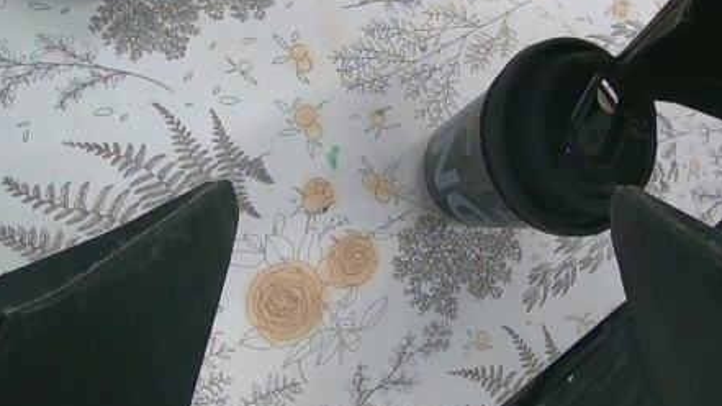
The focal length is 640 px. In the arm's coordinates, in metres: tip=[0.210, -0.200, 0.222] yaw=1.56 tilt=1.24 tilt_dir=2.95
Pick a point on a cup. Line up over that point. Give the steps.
Cup: at (536, 156)
Going straight down, the gripper lands at: (238, 269)
Error right in the picture ≈ 0.095 m
Error up in the picture ≈ 0.043 m
Picture right, in the arm's axes = (cos(yaw), sin(yaw)) = (cos(1.56), sin(1.56)) = (0.011, 1.000)
Picture up, in the arm's axes = (-sin(yaw), cos(yaw)) = (-1.000, 0.011)
Move = error right × picture right + error up × picture up = 0.095 × (0.011, 1.000) + 0.043 × (-1.000, 0.011) = (-0.042, 0.095) m
New position = tip + move = (0.210, -0.200) + (-0.042, 0.095) = (0.168, -0.105) m
Length of the move = √((-0.042)² + 0.095²) = 0.104 m
Lined up to begin with (within 0.02 m)? 0.104 ≥ 0.02, so no
